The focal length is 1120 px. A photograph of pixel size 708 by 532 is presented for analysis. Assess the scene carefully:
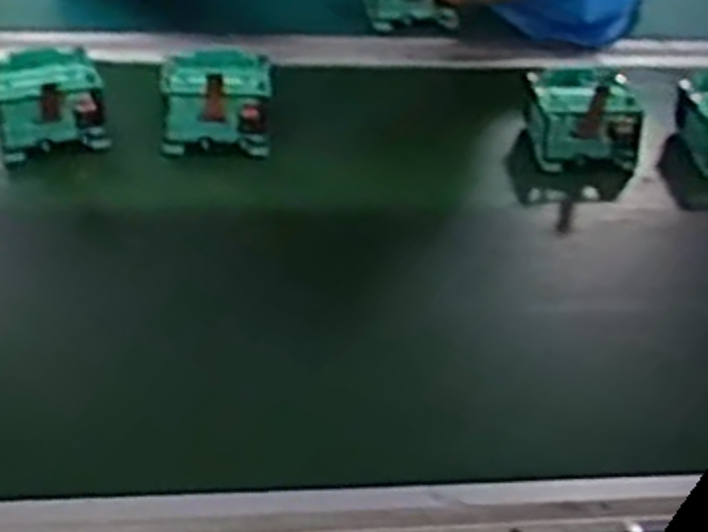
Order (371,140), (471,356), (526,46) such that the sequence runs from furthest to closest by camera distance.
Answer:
(526,46), (371,140), (471,356)

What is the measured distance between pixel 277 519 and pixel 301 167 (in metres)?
0.288

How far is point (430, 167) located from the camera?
0.783 metres

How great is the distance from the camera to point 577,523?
556 mm

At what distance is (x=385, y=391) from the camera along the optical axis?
27.99 inches

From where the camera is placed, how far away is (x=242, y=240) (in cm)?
72.5

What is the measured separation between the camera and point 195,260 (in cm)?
71.8

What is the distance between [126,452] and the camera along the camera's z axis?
725mm

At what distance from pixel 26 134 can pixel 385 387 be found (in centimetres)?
29.0

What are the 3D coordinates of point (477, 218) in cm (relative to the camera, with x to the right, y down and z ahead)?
(8.1, -3.1, 73.7)

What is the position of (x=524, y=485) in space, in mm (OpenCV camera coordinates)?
(88, 113, 574)

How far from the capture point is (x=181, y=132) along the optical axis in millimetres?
752

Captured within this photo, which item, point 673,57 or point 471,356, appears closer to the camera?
point 471,356

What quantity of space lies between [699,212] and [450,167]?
0.560 feet

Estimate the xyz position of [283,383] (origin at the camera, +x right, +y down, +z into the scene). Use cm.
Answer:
(-4.5, 7.6, 71.7)

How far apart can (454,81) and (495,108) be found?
0.201 ft

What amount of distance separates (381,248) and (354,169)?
0.070 meters

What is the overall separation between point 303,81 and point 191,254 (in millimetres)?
189

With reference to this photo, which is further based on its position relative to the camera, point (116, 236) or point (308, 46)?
point (308, 46)

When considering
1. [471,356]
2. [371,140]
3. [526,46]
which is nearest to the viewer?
[471,356]

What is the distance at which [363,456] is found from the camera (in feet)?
2.348

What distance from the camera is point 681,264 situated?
0.737 metres
